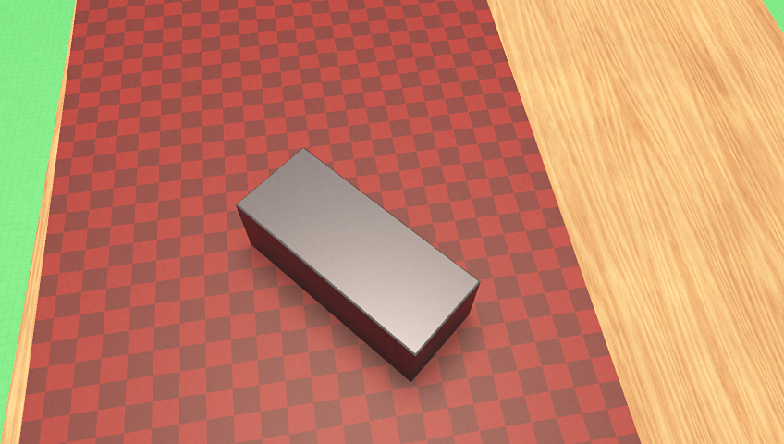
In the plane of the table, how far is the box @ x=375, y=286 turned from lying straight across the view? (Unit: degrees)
Approx. 41 deg.

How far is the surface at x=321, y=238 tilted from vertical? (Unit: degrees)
Approx. 90 deg.

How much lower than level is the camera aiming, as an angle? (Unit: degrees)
Approx. 60 deg.

